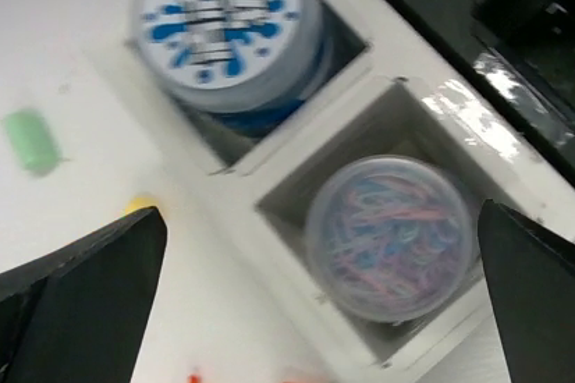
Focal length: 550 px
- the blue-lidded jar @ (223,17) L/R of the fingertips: left
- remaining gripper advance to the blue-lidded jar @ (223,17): 74 mm
